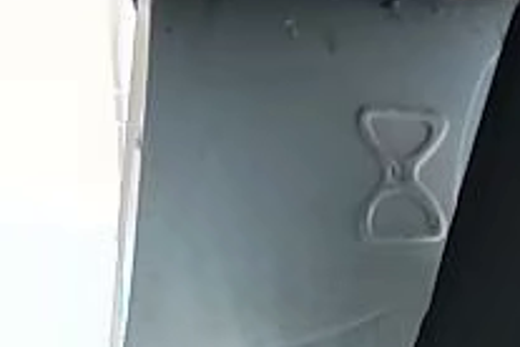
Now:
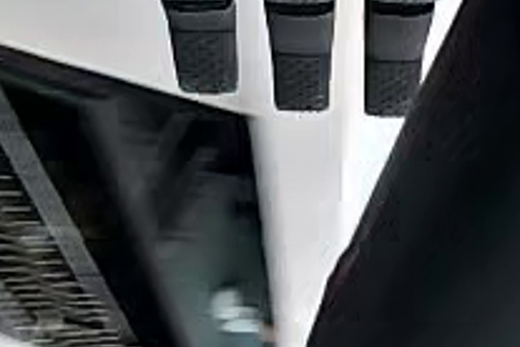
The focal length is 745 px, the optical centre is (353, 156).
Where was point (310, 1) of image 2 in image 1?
moved
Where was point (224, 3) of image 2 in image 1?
moved
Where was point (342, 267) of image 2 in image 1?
on the gripper
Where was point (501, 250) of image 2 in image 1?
on the gripper
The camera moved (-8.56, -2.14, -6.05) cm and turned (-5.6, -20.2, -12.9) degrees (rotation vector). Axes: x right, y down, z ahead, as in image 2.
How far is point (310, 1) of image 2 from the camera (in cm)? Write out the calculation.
Match in image 1: it moved, so can't triangulate
Depth by eye ≈ 14.8 cm
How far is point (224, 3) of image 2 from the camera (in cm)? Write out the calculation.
Match in image 1: it moved, so can't triangulate
Depth by eye ≈ 14.4 cm
